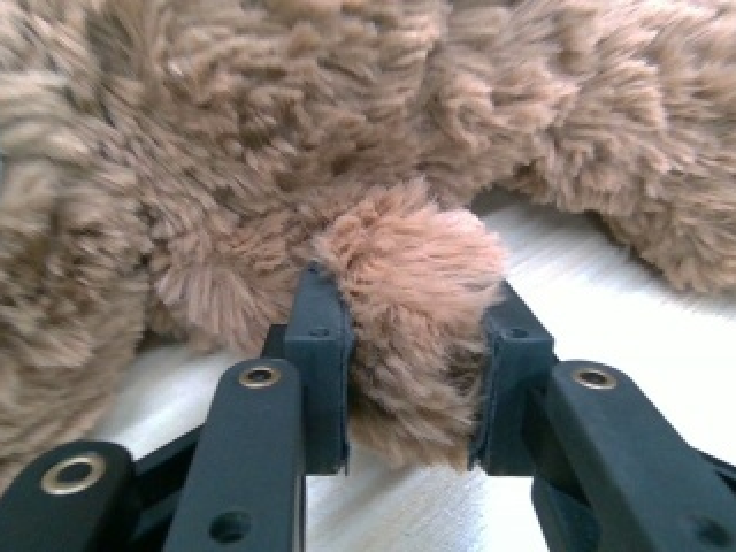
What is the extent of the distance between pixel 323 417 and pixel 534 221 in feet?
0.38

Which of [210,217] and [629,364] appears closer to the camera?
[210,217]

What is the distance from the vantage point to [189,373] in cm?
11.7

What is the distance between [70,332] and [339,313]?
0.05 m

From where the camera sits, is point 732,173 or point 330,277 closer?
point 330,277

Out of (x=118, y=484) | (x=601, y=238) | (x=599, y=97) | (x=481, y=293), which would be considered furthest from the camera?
(x=601, y=238)

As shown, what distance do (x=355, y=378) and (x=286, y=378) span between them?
0.02 metres

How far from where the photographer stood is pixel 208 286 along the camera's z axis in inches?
4.21

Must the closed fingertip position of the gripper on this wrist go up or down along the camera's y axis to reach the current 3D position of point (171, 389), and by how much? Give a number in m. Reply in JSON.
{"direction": "down", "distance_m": 0.018}

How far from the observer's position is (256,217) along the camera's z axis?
106mm

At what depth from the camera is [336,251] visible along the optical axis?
91mm

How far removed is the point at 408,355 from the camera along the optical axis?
0.08 meters

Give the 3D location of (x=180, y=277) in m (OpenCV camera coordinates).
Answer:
(-0.040, 0.000, 0.106)

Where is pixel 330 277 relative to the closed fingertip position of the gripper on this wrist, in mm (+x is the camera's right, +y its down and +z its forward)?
(-14, -7, -21)

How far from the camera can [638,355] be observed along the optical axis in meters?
0.14

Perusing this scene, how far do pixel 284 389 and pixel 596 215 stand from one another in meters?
0.14

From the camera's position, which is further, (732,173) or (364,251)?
(732,173)

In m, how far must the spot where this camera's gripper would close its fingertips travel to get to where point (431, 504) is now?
0.05

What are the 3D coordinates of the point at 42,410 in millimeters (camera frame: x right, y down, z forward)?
(-63, 26, 94)

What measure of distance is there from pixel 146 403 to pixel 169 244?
37 millimetres

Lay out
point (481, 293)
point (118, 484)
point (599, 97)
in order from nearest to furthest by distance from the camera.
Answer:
point (118, 484)
point (481, 293)
point (599, 97)

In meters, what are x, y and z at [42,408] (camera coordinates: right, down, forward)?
(-0.063, 0.025, 0.094)

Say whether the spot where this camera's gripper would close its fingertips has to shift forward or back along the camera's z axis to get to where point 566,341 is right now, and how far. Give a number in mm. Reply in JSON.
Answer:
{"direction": "forward", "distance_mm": 19}

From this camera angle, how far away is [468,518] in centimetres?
11.2

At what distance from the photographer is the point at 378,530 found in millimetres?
113

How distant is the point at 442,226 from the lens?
0.305 ft
